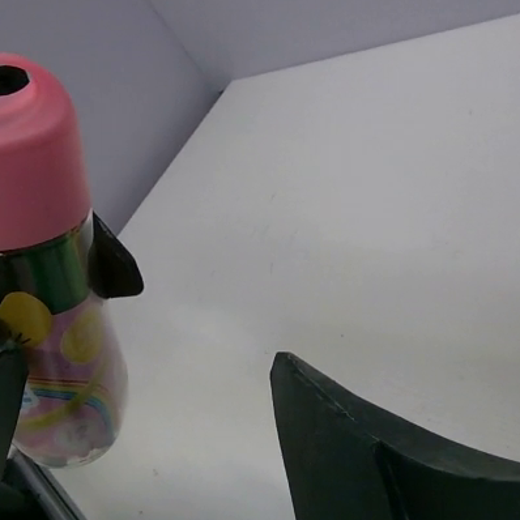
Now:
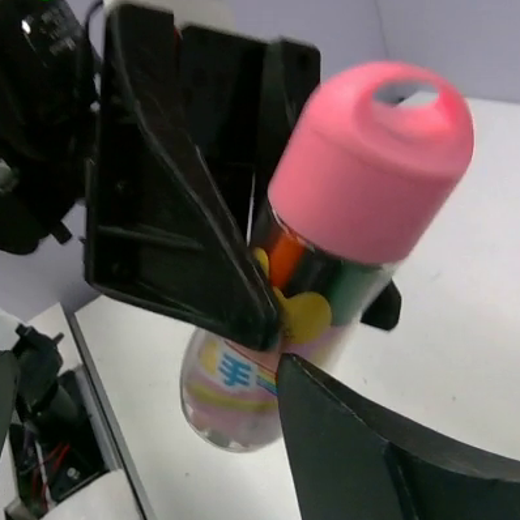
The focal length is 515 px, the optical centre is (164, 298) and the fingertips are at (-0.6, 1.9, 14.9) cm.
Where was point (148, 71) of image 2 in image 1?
out of view
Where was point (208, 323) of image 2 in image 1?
out of view
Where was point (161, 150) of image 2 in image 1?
out of view
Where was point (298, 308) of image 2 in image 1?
[9, 313]
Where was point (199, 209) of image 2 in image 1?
out of view
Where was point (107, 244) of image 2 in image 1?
out of view
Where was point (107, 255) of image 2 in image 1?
out of view
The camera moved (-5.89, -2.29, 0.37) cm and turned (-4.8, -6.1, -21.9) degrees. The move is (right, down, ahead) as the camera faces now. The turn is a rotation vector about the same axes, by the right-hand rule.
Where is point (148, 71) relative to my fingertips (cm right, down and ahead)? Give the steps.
In image 1: out of view, so can't triangulate
Depth by eye ≈ 16.6 cm
Right of the camera = (x - centre x) · depth / focal length = (148 - 164) · 16.6 / 515 = -0.5 cm
Down from the camera = (y - centre y) · depth / focal length = (71 - 298) · 16.6 / 515 = -7.3 cm
Offset = (right, down, depth) - fingertips = (-0.5, -7.3, 16.6) - (-0.6, 1.9, 14.9) = (0.1, -9.2, 1.7) cm
Would the fingertips close on that exact spot? no
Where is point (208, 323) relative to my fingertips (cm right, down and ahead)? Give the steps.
In image 1: out of view, so can't triangulate
Depth by eye ≈ 15.2 cm
Right of the camera = (x - centre x) · depth / focal length = (208 - 164) · 15.2 / 515 = 1.3 cm
Down from the camera = (y - centre y) · depth / focal length = (323 - 298) · 15.2 / 515 = 0.7 cm
Offset = (right, down, depth) - fingertips = (1.3, 0.7, 15.2) - (-0.6, 1.9, 14.9) = (1.9, -1.2, 0.3) cm
Would the fingertips close on that exact spot? maybe
